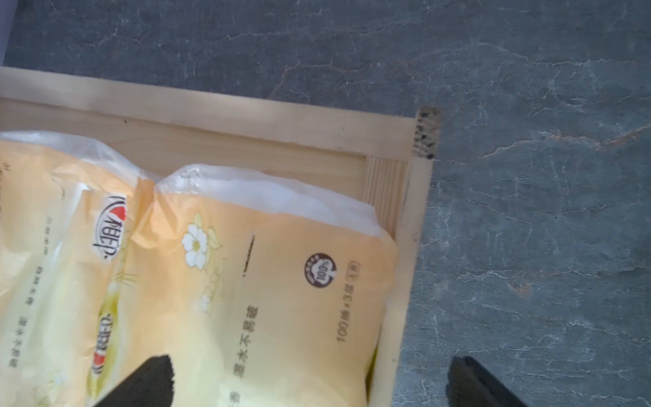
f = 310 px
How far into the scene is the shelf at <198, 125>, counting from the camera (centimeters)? 15.9 cm.
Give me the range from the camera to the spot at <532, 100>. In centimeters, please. 33.5 cm.
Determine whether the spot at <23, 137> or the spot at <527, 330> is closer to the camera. The spot at <23, 137>.
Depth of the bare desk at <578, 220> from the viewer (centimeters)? 32.2 cm.
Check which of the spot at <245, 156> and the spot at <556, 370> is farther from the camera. The spot at <556, 370>.
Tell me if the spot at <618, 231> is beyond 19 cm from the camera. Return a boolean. True
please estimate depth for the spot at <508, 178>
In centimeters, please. 33.3 cm.
